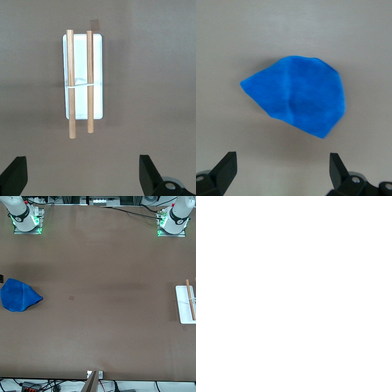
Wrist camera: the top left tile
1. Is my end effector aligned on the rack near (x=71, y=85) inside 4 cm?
no
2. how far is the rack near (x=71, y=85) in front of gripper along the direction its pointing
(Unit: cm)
~23.3 cm
